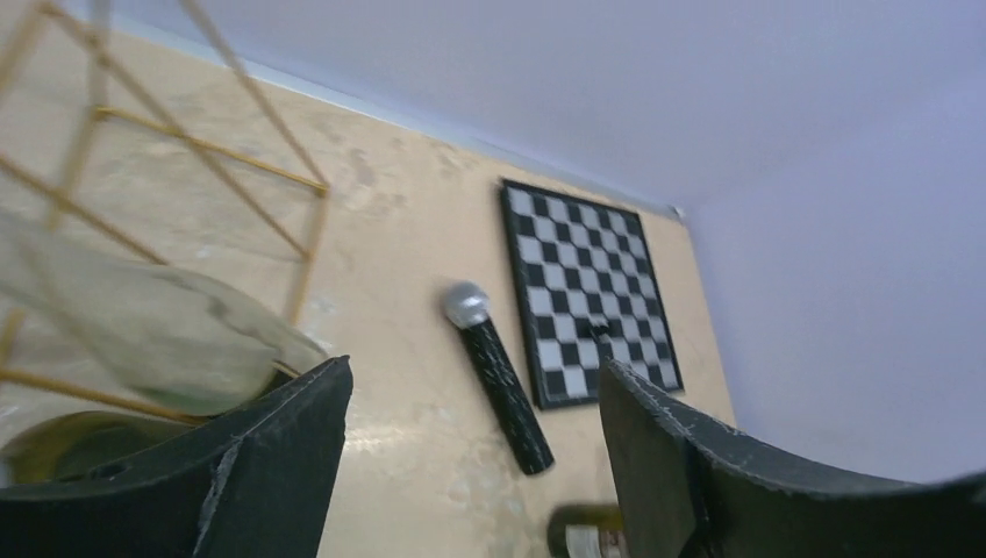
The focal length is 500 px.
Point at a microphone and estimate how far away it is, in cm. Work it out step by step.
Position in the image: (466, 301)
Opposite edges: (457, 285), (545, 468)
Apparent size = √((545 − 457)² + (468 − 285)²) = 203 px
Physical size ≈ 22.7 cm
Depth = focal length × physical size / apparent size = 500 × 22.7 / 203 = 55.9 cm
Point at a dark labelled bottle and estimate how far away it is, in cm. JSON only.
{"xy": [584, 523], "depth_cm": 53.0}
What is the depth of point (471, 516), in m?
0.519
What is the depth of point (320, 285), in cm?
49.7
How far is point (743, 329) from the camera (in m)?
0.935
